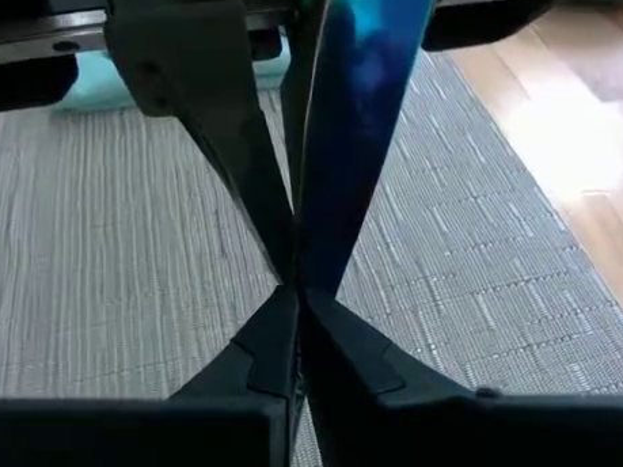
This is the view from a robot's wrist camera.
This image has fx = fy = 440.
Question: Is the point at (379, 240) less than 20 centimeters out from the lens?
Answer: Nope

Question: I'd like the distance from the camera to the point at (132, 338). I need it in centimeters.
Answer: About 19.4 centimeters

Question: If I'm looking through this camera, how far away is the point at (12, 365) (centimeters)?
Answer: About 18.0 centimeters

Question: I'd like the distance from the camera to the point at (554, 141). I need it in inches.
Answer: About 11.6 inches

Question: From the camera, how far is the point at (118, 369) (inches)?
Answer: About 7.3 inches

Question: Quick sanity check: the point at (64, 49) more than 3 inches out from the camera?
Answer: Yep

